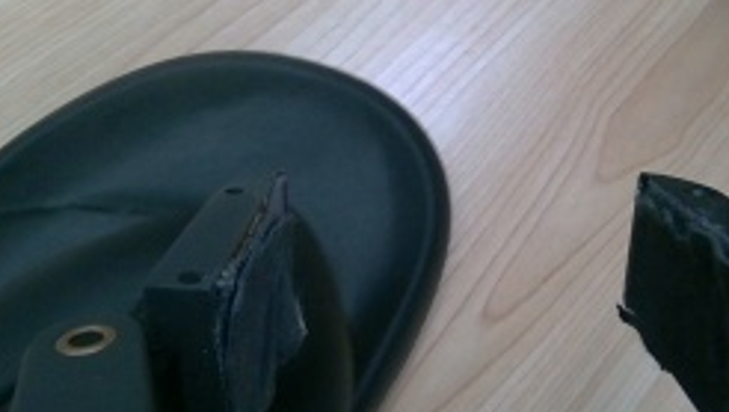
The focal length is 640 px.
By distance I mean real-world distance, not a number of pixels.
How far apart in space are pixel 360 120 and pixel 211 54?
4.9cm

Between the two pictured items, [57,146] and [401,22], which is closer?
[57,146]

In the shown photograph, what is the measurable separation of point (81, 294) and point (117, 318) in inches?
3.20

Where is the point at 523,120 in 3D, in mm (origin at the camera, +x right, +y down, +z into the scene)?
(50, -27, 200)

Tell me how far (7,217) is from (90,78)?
0.047 meters

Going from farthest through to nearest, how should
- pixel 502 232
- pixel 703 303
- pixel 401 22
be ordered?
pixel 401 22, pixel 502 232, pixel 703 303

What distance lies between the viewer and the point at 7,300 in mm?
144

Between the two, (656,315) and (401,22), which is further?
(401,22)

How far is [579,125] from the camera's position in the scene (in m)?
0.201

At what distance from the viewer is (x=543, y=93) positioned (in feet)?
0.671

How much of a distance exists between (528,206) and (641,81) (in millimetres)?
64

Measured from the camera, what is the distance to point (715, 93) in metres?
0.212

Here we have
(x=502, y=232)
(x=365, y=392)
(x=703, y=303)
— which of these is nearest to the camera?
(x=703, y=303)

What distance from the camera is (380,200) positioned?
0.177m

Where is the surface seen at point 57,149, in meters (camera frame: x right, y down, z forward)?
(-0.082, -0.015, 0.175)

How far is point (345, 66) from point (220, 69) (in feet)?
0.125

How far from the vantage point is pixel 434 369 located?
16.8 cm

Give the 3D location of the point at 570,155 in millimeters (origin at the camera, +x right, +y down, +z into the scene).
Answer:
(64, -16, 197)

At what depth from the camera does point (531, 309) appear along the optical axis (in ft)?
0.581

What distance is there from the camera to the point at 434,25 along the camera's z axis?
0.687 feet

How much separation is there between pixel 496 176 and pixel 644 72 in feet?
0.226

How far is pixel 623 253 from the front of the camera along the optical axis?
0.187 metres

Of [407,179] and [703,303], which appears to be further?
[407,179]
